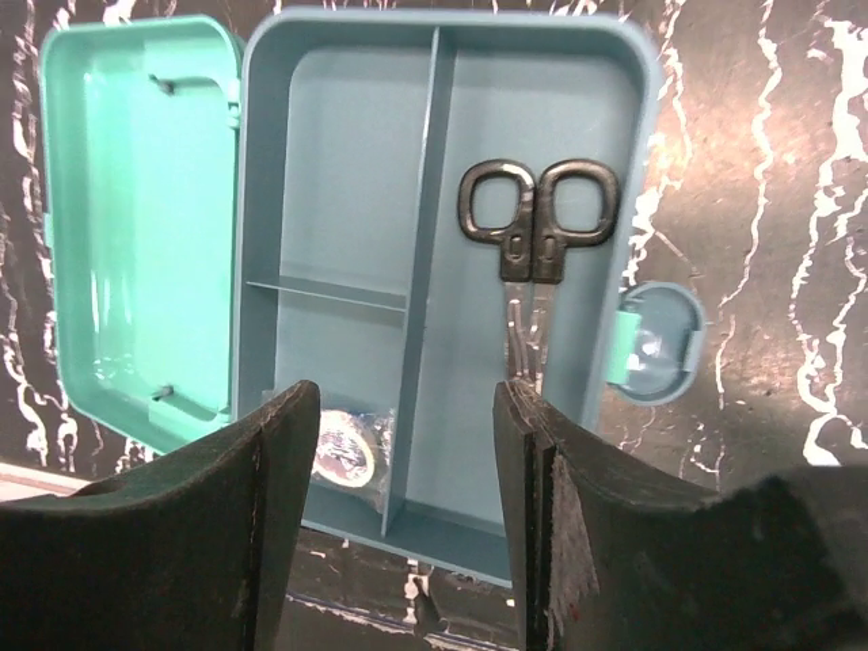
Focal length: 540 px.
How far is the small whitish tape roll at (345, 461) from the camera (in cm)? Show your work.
True size ≈ 3.3 cm
Opposite edges: (342, 485), (352, 415)
Apparent size = √((352 - 342)² + (485 - 415)²) = 71 px
Depth = focal length · true size / apparent size = 540 · 3.3 / 71 = 25.1 cm
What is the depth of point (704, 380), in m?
0.302
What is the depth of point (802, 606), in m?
0.036
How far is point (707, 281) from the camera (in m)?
0.291
